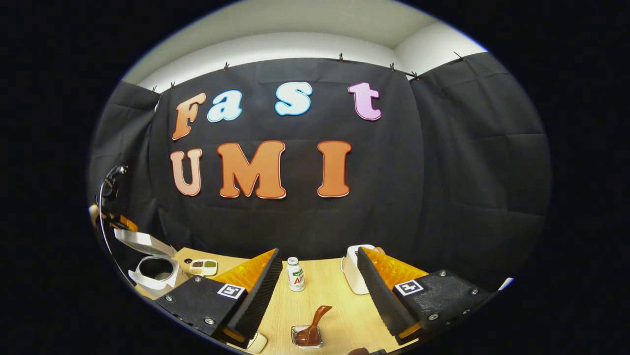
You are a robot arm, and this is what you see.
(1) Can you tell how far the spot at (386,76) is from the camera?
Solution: About 0.725 meters
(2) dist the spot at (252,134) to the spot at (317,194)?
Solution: About 0.471 meters
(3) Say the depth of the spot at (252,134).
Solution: About 0.714 meters
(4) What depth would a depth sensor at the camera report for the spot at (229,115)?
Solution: About 0.695 meters
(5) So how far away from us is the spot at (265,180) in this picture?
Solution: About 0.743 meters
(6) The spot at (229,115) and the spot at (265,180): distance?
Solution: About 0.459 meters
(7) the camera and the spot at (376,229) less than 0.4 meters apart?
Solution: No
